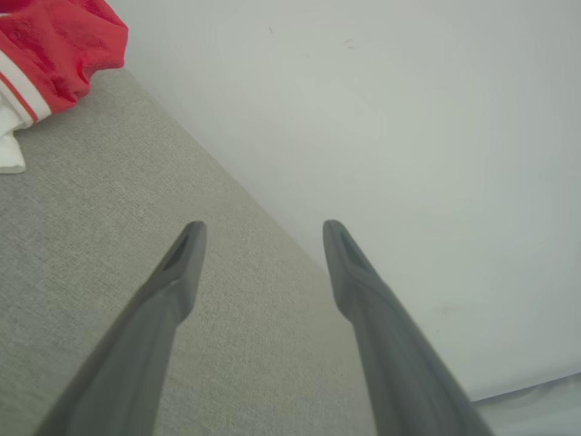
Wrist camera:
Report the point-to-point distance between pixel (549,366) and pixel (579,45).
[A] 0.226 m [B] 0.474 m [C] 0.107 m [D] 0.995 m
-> [D] 0.995 m
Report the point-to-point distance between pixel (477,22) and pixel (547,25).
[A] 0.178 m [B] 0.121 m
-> [B] 0.121 m
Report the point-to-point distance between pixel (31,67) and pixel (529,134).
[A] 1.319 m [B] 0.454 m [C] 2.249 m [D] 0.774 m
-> [D] 0.774 m
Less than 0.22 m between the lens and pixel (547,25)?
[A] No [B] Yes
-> [A] No
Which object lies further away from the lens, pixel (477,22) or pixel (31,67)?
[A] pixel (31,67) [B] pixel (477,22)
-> [B] pixel (477,22)
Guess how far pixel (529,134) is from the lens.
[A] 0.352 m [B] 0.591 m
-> [B] 0.591 m
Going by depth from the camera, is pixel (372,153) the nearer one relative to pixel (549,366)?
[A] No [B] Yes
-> [B] Yes
